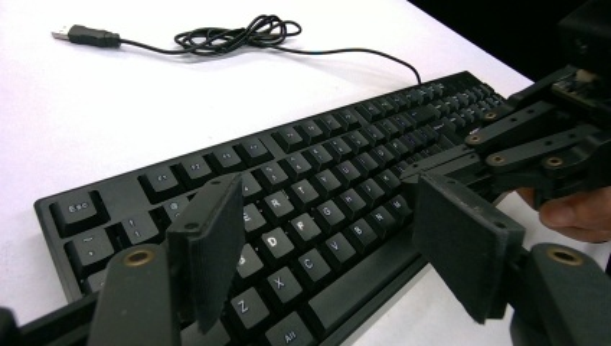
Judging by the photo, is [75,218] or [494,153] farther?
[494,153]

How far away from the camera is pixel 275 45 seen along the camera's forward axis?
315 millimetres

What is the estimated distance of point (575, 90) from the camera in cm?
16.8

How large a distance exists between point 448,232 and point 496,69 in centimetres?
48.6

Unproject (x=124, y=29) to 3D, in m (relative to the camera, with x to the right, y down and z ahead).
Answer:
(-0.160, -0.127, 0.274)

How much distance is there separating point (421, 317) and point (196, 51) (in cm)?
26.6

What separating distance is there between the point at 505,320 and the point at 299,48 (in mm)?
299

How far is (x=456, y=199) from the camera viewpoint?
8.2cm

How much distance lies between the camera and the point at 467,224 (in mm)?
76

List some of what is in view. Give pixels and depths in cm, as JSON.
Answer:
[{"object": "letter keys", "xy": [317, 195], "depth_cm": 18.3}]

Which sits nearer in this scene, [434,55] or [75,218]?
[75,218]

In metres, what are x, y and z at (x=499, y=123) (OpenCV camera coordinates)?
(0.113, -0.029, 0.181)

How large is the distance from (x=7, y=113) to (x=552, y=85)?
32.0 centimetres

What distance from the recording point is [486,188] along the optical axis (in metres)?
0.180

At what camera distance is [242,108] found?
0.815ft

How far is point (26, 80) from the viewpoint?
0.206m

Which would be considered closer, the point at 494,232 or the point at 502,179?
the point at 494,232

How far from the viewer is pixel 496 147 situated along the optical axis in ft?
0.593
